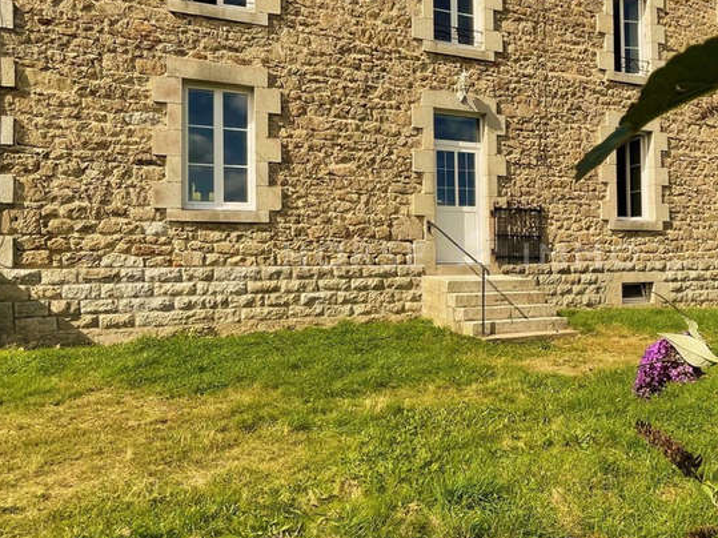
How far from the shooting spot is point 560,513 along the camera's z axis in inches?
117

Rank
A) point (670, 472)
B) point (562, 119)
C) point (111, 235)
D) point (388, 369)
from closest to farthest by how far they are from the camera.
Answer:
point (670, 472)
point (388, 369)
point (111, 235)
point (562, 119)

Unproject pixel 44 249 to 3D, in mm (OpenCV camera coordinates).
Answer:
(-3588, -242, 7836)

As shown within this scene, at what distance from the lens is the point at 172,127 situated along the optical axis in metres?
8.11

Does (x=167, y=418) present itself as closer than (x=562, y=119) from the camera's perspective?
Yes

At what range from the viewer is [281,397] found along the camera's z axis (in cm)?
550

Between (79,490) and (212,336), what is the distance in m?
4.44

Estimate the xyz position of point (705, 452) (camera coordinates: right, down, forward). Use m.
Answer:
(2.18, 1.15, 3.50)

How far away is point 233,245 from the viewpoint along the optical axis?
837 cm

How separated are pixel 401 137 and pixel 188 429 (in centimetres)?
560

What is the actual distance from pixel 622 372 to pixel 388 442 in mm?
2885

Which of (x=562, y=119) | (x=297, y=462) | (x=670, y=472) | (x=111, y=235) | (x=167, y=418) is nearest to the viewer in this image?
(x=670, y=472)

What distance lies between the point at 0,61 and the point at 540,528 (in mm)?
7759

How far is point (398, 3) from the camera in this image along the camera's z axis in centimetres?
901

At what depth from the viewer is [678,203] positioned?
1044 centimetres

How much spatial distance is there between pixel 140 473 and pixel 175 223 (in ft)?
15.2

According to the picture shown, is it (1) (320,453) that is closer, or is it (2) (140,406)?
(1) (320,453)

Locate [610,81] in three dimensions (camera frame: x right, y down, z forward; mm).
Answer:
(4529, -3351, 10079)

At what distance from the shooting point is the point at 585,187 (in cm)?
974

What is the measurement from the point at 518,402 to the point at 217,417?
7.97 ft

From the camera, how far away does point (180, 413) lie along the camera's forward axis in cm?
525

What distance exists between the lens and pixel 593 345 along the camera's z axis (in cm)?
737

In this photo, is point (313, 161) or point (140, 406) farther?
point (313, 161)
